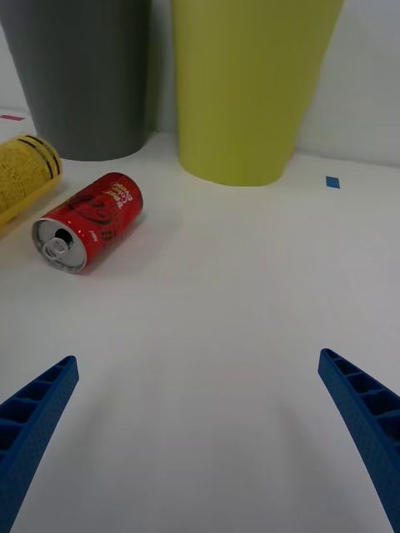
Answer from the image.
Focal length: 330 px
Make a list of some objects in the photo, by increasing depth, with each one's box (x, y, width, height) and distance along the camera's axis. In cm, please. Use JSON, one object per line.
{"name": "red soda can", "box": [32, 172, 111, 101], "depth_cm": 26.7}
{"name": "yellow can", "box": [0, 134, 62, 93], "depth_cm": 32.9}
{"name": "yellow-green bin", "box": [172, 0, 171, 186], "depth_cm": 33.9}
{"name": "dark gray bin", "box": [0, 0, 151, 161], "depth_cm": 38.4}

